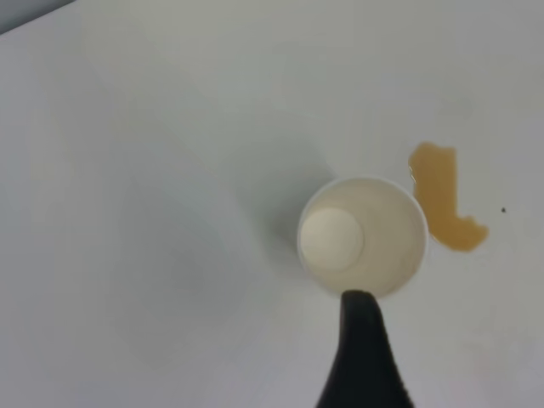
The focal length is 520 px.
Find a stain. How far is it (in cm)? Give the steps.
Position in the image: (433, 163)
Edges: (422, 143), (467, 251)
Size in the image = sqrt((467 - 422)^2 + (251 - 143)^2) = 117 px
True size: about 11.4 cm
Distance = focal length * true size / size in the image = 520 * 11.4 / 117 = 50.7 cm
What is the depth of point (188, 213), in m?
0.513
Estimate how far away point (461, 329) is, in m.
0.504
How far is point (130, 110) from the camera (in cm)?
49.0
